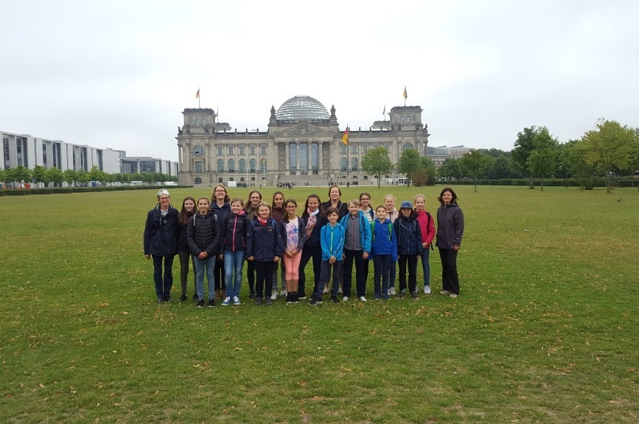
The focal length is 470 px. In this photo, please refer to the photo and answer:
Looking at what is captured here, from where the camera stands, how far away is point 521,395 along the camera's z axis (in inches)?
233

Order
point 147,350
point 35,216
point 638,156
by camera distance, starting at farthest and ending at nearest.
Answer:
point 638,156 → point 35,216 → point 147,350

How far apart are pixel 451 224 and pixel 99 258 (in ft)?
38.0

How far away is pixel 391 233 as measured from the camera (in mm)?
10430

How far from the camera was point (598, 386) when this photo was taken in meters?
6.09

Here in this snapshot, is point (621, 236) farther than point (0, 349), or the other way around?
point (621, 236)

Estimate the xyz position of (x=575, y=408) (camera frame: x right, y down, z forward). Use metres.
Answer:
(3.04, 2.34, 5.55)

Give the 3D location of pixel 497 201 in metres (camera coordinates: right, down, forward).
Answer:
(16.11, -0.97, 42.22)

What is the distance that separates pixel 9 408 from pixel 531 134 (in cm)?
7753

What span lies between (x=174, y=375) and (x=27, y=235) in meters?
18.3

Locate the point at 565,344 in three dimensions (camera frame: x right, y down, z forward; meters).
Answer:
(3.99, 2.14, 7.57)

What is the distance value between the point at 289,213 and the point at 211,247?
1.78m

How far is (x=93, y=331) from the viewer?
27.7ft

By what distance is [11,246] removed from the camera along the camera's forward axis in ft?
59.1

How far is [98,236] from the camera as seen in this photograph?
67.9 feet

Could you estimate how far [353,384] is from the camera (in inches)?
245

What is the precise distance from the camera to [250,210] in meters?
10.5

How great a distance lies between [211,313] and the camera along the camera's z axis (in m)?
9.52

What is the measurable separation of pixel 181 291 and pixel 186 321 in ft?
7.13

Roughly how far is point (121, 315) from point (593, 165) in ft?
207

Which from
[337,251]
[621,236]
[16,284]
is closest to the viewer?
[337,251]

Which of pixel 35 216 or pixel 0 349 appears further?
pixel 35 216

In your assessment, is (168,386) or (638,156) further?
(638,156)
